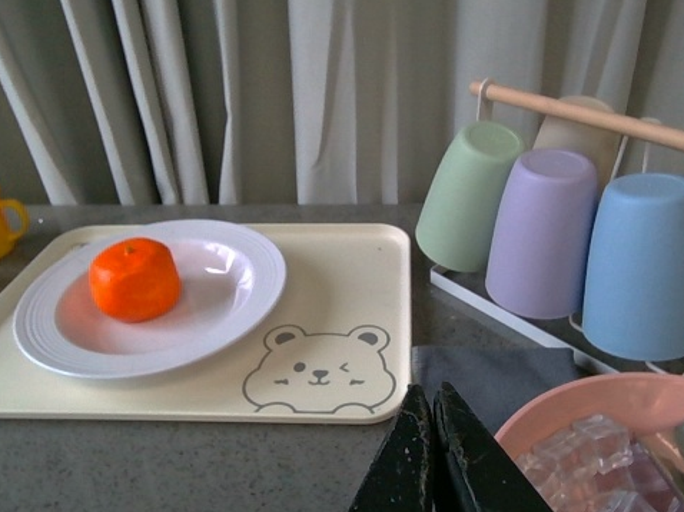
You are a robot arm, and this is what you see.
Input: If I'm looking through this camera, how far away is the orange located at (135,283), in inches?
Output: About 18.2 in
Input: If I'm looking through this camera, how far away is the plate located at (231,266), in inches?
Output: About 21.6 in
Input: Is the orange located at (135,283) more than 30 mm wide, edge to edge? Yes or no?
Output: Yes
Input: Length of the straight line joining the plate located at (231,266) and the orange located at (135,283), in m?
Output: About 0.103 m
